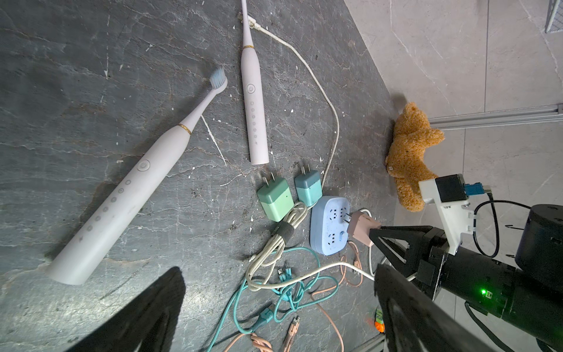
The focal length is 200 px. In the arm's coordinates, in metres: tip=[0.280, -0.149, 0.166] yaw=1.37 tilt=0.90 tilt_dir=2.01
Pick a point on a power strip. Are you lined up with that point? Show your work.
Power strip: at (329, 226)
Spot straight below the gripper: (175, 223)
Offset right in the picture ≈ 0.244 m
Offset up in the picture ≈ -0.042 m
Picture right, in the arm's axes = (cos(yaw), sin(yaw)) = (cos(1.37), sin(1.37)) = (0.199, 0.980)
Picture up, in the arm's axes = (-sin(yaw), cos(yaw)) = (-0.980, 0.199)
Move = offset right · picture right + offset up · picture up = 0.244 · (0.199, 0.980) + (-0.042) · (-0.980, 0.199) = (0.090, 0.231) m
Target = tip + move = (0.280, -0.149) + (0.090, 0.231) = (0.370, 0.082) m
Distance to move = √(0.090² + 0.231²) = 0.248 m
Lined up (within 0.02 m)? 0.248 ≥ 0.02, so no
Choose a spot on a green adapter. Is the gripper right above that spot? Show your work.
Green adapter: at (274, 194)
Spot straight below the gripper: (175, 223)
Offset right in the picture ≈ 0.113 m
Offset up in the picture ≈ 0.021 m
Picture right, in the arm's axes = (cos(yaw), sin(yaw)) = (cos(1.37), sin(1.37)) = (0.199, 0.980)
Picture up, in the arm's axes = (-sin(yaw), cos(yaw)) = (-0.980, 0.199)
Move = offset right · picture right + offset up · picture up = 0.113 · (0.199, 0.980) + 0.021 · (-0.980, 0.199) = (0.002, 0.115) m
Target = tip + move = (0.280, -0.149) + (0.002, 0.115) = (0.282, -0.034) m
Distance to move = √(0.002² + 0.115²) = 0.115 m
Lined up (within 0.02 m)? 0.115 ≥ 0.02, so no
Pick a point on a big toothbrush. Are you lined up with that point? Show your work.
Big toothbrush: at (75, 263)
Spot straight below the gripper: (175, 223)
Offset right in the picture ≈ -0.071 m
Offset up in the picture ≈ -0.010 m
Picture right, in the arm's axes = (cos(yaw), sin(yaw)) = (cos(1.37), sin(1.37)) = (0.199, 0.980)
Picture up, in the arm's axes = (-sin(yaw), cos(yaw)) = (-0.980, 0.199)
Move = offset right · picture right + offset up · picture up = -0.071 · (0.199, 0.980) + (-0.010) · (-0.980, 0.199) = (-0.004, -0.072) m
Target = tip + move = (0.280, -0.149) + (-0.004, -0.072) = (0.276, -0.221) m
Distance to move = √((-0.004)² + (-0.072)²) = 0.072 m
Lined up (within 0.02 m)? 0.072 ≥ 0.02, so no
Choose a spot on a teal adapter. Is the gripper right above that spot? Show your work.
Teal adapter: at (308, 181)
Spot straight below the gripper: (175, 223)
Offset right in the picture ≈ 0.185 m
Offset up in the picture ≈ 0.036 m
Picture right, in the arm's axes = (cos(yaw), sin(yaw)) = (cos(1.37), sin(1.37)) = (0.199, 0.980)
Picture up, in the arm's axes = (-sin(yaw), cos(yaw)) = (-0.980, 0.199)
Move = offset right · picture right + offset up · picture up = 0.185 · (0.199, 0.980) + 0.036 · (-0.980, 0.199) = (0.002, 0.188) m
Target = tip + move = (0.280, -0.149) + (0.002, 0.188) = (0.282, 0.039) m
Distance to move = √(0.002² + 0.188²) = 0.188 m
Lined up (within 0.02 m)? 0.188 ≥ 0.02, so no
